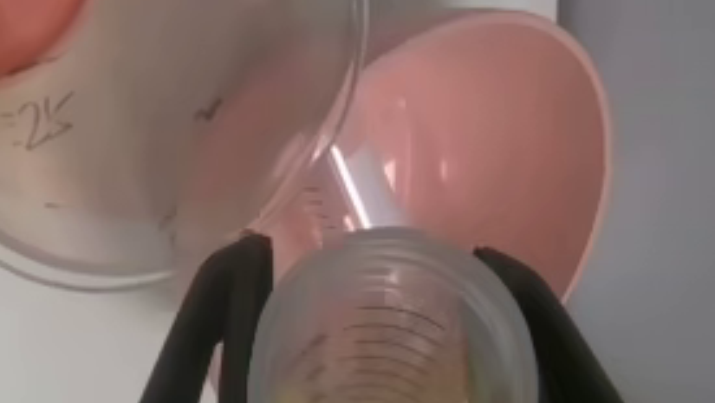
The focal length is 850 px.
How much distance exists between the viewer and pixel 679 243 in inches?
14.23

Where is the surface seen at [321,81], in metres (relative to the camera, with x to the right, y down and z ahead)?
(-0.009, -0.029, 0.214)

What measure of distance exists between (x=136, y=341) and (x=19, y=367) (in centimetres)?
4.1

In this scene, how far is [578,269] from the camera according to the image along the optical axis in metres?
0.299

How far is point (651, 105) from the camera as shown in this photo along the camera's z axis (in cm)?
34.1

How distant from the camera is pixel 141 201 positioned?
261 mm

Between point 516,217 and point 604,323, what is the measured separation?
148mm

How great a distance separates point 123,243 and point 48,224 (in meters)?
0.027

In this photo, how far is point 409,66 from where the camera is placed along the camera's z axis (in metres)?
0.264

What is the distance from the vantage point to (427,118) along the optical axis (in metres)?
0.285

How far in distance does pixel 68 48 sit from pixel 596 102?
0.507ft

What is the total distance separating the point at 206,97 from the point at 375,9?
6.8 centimetres

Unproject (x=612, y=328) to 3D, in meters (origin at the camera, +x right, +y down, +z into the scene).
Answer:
(0.125, 0.064, 0.423)

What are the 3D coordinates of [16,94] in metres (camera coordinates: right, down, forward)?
(-0.091, -0.028, 0.223)

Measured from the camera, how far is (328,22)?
0.919 feet

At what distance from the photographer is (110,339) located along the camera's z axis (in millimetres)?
274

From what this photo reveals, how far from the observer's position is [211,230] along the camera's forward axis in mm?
216
